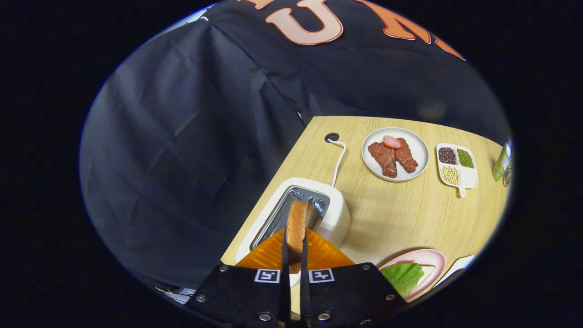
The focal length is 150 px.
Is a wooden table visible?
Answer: Yes
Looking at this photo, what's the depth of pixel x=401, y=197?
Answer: 29.6 centimeters
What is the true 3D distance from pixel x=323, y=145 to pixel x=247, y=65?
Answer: 70.0 centimeters
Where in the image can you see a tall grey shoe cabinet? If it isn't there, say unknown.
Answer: unknown
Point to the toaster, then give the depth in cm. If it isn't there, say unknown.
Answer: x=338, y=214, 19.5 centimeters
